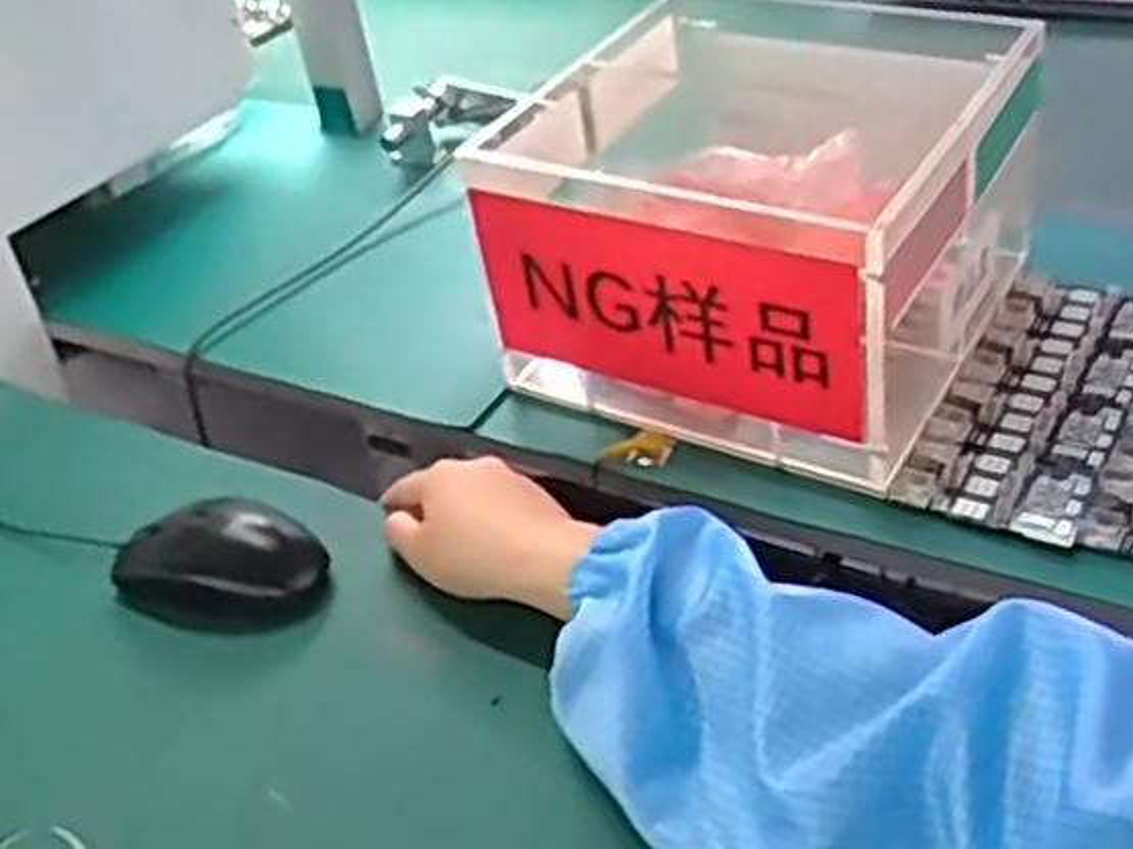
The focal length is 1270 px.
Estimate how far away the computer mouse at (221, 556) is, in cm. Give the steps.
Edges: (115, 558), (329, 570)
Real span ≈ 10.8 cm
Apparent span = √((329 − 115)² + (570 − 558)²) = 214 px
Depth = focal length × real span / apparent span = 1270 × 10.8 / 214 = 64.1 cm
